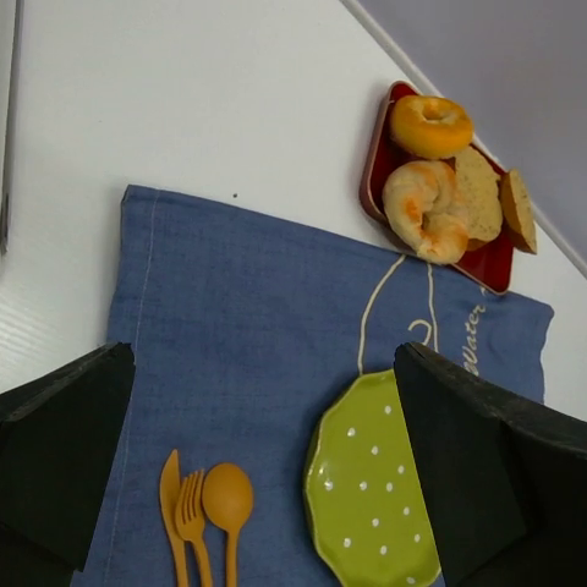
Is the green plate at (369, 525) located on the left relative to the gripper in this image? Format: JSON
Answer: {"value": false}
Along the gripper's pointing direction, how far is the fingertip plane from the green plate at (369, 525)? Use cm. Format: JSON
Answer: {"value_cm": 2.5}
